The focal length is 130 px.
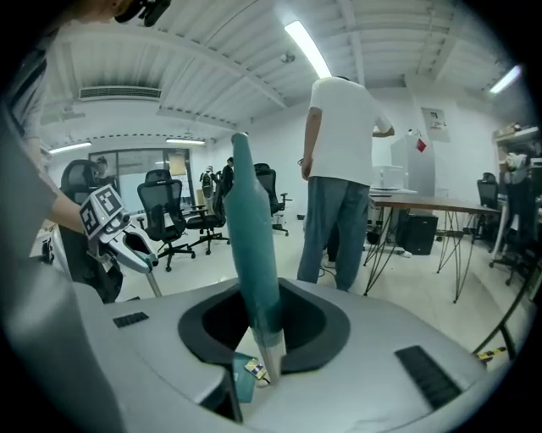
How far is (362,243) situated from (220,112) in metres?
3.849

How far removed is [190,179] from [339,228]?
4959 mm

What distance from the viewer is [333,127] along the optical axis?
0.572 m

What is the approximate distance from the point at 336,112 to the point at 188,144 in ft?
16.168

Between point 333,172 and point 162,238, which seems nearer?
point 333,172

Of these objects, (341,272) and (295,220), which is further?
(295,220)

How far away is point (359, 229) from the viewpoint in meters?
0.682

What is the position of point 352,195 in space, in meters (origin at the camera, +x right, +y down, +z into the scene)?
(0.482, -0.106, 0.638)

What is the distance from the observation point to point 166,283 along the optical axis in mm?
1028

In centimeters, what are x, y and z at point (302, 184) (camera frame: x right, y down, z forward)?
(78.1, -65.4, 270.3)

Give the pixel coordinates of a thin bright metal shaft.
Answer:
(269,356)

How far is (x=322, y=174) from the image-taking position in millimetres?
651

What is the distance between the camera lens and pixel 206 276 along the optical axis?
118.2 centimetres

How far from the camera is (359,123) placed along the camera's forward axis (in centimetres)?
52.8

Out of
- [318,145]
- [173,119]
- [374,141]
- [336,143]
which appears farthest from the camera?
[173,119]

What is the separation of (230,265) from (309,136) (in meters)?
1.435

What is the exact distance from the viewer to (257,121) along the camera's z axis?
9.881ft

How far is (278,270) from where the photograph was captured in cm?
125.6
